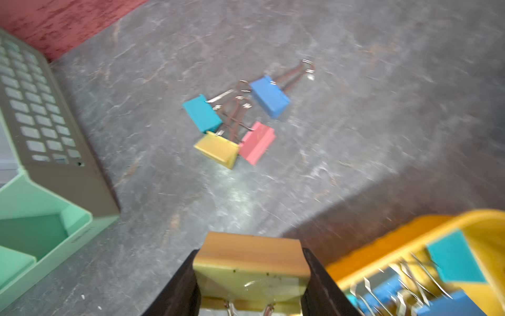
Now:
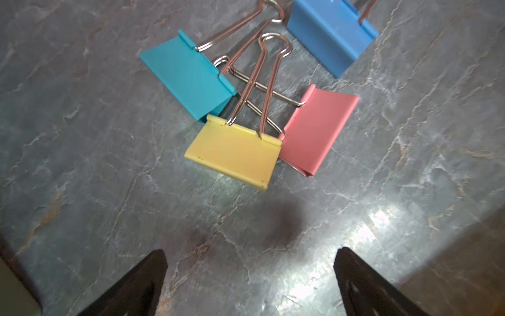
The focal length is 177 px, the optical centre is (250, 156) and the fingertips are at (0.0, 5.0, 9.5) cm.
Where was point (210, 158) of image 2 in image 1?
[204, 148]
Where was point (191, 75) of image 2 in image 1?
[202, 113]
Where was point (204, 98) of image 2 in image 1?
[206, 123]
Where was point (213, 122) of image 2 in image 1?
[209, 134]
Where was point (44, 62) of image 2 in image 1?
[141, 102]
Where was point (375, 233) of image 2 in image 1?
[284, 198]
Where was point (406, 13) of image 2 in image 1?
[312, 89]
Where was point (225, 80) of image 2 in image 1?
[217, 116]
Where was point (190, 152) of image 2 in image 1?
[196, 145]
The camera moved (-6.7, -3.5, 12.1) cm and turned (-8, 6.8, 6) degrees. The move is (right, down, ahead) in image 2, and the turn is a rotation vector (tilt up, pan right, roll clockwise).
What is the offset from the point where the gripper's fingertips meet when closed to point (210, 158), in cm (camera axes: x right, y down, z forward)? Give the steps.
Same point in image 1: (204, 148)
Lens distortion: small
With the camera's turn undone = (204, 148) rotated by (8, -6.8, -6) degrees = (178, 128)
Disparity in x = 178 - 210 = -32 px
Pixels from centre = 178 - 250 = -72 px
Depth = (focal length * move right - pixels from centre * move ahead) / disparity = (177 * (-6.7) - (-72) * 12.1) / (-32) = (-1185.9 - (-871.2)) / (-32) = -314.7 / (-32) = 9.8 cm
Right of the camera = (x - centre x) * depth / focal length = (210 - 250) * 9.8 / 177 = -2.2 cm
Down from the camera = (y - centre y) * depth / focal length = (158 - 156) * 9.8 / 177 = 0.1 cm
Offset = (right, down, depth) - fingertips = (-2.2, 0.1, 9.8) - (0.0, 5.0, 9.5) = (-2.2, -4.9, 0.3) cm
Between the fingers? no
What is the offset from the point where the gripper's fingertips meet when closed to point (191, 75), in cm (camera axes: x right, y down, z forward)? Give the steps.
Same point in image 1: (202, 113)
Lens distortion: small
With the camera's turn undone = (202, 113) rotated by (8, -6.8, -6) degrees = (170, 90)
Disparity in x = 170 - 191 = -21 px
Pixels from centre = 170 - 250 = -80 px
Depth = (focal length * move right - pixels from centre * move ahead) / disparity = (177 * (-6.7) - (-80) * 12.1) / (-21) = (-1185.9 - (-968)) / (-21) = -217.9 / (-21) = 10.4 cm
Right of the camera ≈ -3.4 cm
Down from the camera ≈ -4.4 cm
Offset = (right, down, depth) - fingertips = (-3.4, -4.4, 10.4) - (0.0, 5.0, 9.5) = (-3.4, -9.4, 0.9) cm
Between the fingers? no
